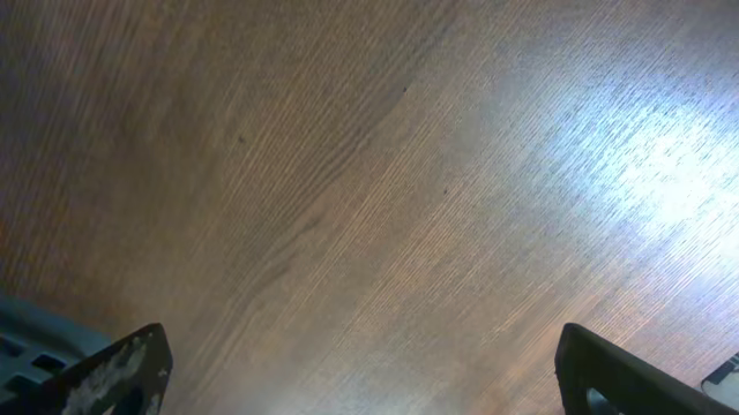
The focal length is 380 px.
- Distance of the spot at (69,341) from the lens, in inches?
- Somewhere near 12.2 inches.
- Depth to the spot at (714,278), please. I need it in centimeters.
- Roughly 30.8 centimeters from the viewpoint.
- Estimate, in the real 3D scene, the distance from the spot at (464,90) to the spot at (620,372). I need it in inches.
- ~8.6 inches
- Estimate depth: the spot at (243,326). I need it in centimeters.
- 32.8 centimeters from the camera.
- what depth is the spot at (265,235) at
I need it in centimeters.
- I'd estimate 29.8 centimeters.
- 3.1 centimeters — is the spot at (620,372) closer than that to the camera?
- no
